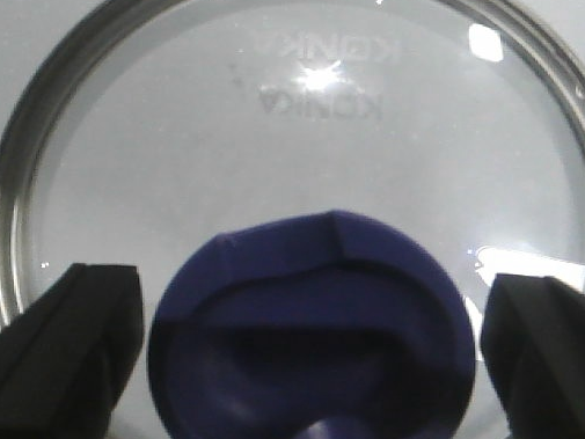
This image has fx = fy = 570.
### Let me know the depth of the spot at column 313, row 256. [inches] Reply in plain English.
I'd say 4 inches.

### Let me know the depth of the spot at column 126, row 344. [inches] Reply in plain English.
I'd say 4 inches.

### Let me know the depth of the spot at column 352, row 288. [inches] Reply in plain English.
I'd say 4 inches.

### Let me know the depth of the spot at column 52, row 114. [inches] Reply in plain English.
I'd say 6 inches.

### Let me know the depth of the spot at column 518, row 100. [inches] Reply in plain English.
I'd say 6 inches.

